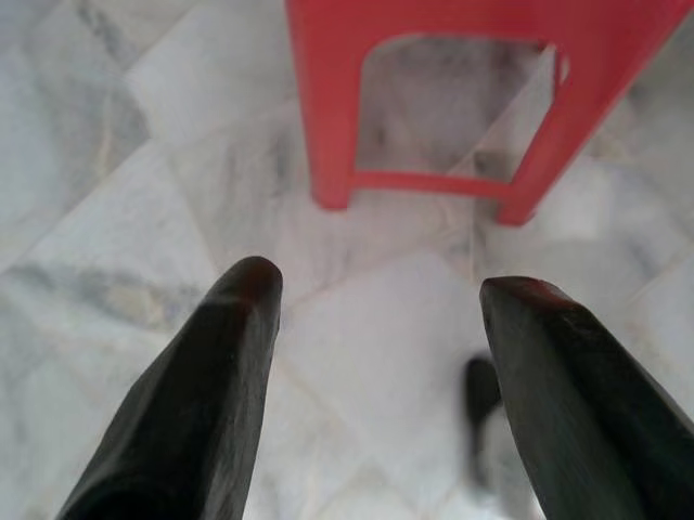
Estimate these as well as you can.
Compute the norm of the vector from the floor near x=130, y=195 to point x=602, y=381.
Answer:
77.9 cm
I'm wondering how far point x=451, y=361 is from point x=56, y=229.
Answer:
66.9 cm
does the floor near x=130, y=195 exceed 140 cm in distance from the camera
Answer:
no
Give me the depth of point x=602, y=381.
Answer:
6.1 cm
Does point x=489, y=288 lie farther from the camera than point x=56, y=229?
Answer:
no
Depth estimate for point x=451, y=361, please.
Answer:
63.8 cm
